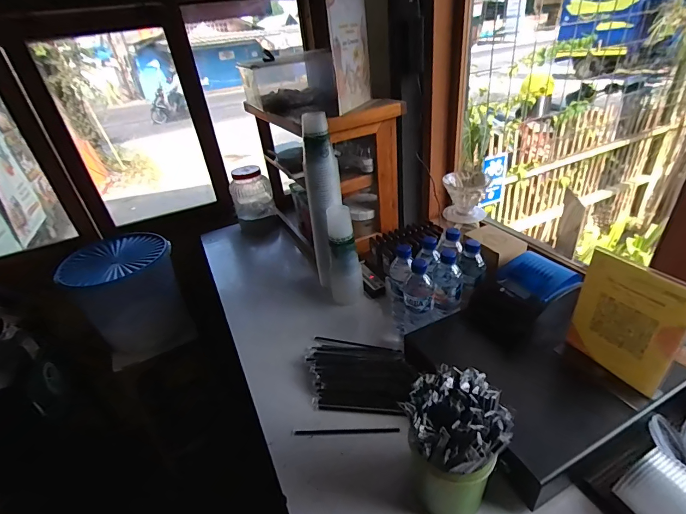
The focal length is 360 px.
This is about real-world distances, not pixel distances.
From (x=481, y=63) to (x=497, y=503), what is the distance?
93.61 inches

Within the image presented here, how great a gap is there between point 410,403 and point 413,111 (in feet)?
2.737

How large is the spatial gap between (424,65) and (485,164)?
117.0cm

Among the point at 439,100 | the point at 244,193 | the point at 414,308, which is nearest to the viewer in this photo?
the point at 414,308

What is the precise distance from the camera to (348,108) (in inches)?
36.81

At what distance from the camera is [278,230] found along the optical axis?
55.41 inches

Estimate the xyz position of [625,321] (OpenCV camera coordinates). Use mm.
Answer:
(445, 102, 565)

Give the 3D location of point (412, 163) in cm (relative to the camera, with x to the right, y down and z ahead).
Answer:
(21.8, -29.7, 113.2)

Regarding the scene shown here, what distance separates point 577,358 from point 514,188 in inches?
74.87

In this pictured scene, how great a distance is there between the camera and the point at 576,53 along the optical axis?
218.9 centimetres

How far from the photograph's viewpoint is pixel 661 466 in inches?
19.02

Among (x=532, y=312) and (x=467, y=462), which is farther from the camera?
(x=532, y=312)

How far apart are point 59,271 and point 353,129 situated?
1000 mm

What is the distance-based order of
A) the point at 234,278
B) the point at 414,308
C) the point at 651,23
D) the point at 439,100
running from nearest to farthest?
the point at 414,308, the point at 439,100, the point at 234,278, the point at 651,23

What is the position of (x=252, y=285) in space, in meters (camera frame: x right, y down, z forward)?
(-0.283, 0.089, 1.117)

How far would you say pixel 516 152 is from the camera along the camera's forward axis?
2121 mm

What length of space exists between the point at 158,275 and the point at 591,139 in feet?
8.819

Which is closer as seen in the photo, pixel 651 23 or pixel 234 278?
pixel 234 278

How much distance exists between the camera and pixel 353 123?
3.057ft

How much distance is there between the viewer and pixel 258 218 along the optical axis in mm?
1407

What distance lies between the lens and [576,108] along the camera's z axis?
214.7cm

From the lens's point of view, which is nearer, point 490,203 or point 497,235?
point 497,235

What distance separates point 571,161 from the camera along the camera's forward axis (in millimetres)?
2385
